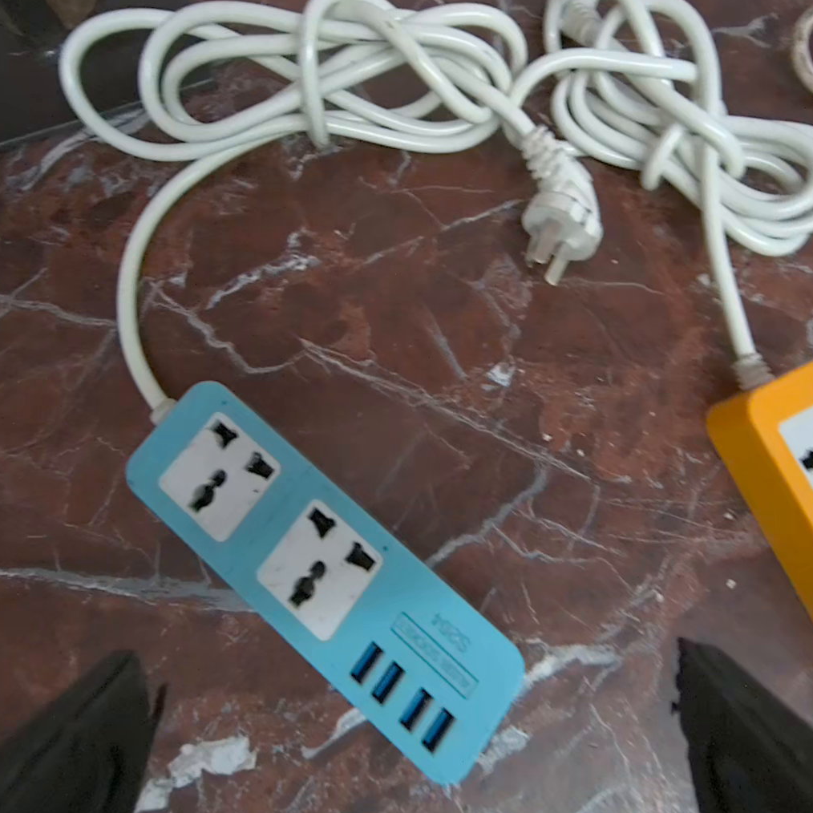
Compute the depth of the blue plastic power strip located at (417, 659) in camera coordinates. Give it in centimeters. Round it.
19cm
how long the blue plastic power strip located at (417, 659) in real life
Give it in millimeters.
158mm
